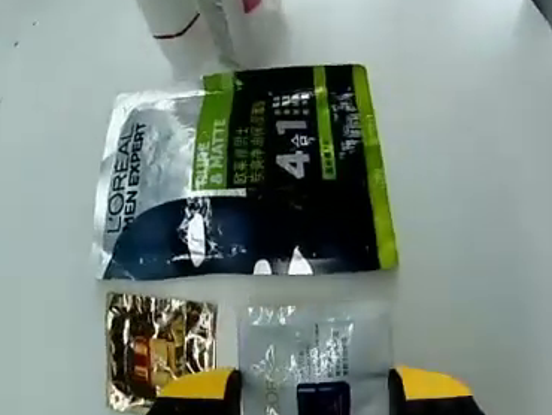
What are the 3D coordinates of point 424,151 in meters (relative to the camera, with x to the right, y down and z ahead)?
(0.078, -0.031, 0.152)

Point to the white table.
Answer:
(24,303)

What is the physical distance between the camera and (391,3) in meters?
0.19

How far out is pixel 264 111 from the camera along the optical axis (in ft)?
0.54

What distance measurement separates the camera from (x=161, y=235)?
15.0 centimetres

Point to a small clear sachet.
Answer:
(311,372)

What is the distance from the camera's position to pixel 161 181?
0.522 feet

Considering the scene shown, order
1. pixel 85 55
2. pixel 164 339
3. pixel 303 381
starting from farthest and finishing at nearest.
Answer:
pixel 85 55 → pixel 164 339 → pixel 303 381

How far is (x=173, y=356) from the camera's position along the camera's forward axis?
0.13 m

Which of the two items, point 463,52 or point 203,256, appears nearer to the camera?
point 203,256

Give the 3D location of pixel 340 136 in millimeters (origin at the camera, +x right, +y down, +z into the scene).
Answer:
(33, -37, 158)

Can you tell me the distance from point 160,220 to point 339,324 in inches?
3.90

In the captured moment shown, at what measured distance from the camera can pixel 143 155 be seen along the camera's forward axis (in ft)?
0.55

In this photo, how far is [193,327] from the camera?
137 mm

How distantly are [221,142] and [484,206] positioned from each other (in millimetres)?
142

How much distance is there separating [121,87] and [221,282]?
15.4 centimetres

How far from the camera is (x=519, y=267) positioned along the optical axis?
0.13 m

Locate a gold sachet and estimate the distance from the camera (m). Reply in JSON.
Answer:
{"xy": [158, 345], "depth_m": 0.135}

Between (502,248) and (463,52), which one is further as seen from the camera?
(463,52)

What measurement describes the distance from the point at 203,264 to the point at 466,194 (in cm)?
13.6
